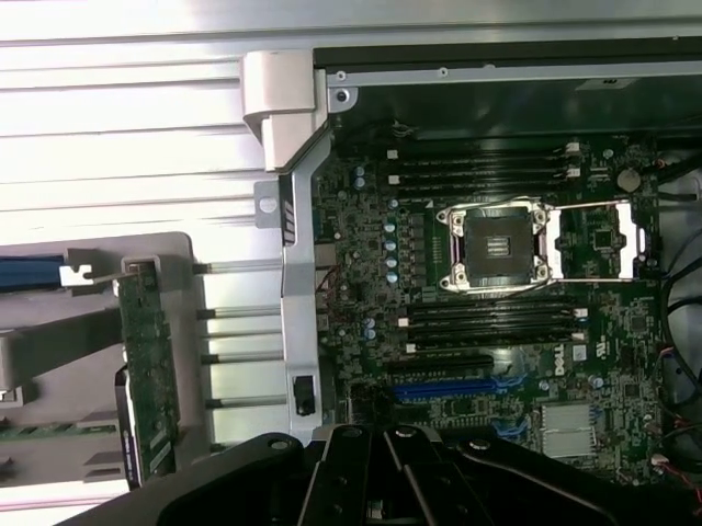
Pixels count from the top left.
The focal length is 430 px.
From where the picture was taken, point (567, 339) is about 34.3 cm away.
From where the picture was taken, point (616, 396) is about 37.0 cm away.
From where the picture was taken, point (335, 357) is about 36.3 cm away.
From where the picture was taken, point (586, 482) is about 8.5 cm away.
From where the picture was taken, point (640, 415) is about 37.2 cm away.
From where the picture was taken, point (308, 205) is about 22.4 cm away.
